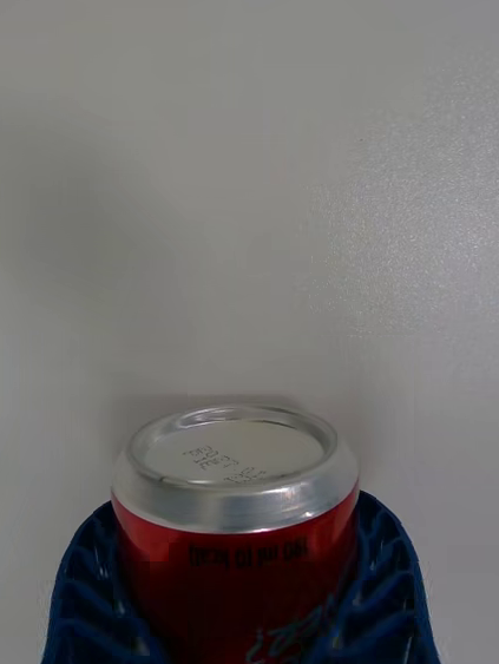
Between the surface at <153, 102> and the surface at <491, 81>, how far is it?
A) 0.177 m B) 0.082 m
B)
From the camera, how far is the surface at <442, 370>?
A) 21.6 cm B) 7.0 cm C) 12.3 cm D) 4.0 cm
C)
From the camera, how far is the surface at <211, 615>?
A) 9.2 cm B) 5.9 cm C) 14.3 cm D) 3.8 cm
A)
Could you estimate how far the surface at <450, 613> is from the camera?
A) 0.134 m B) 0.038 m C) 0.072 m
A)
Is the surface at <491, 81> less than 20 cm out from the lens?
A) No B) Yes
B)
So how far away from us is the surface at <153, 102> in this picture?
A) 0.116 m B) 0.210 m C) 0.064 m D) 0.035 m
A)
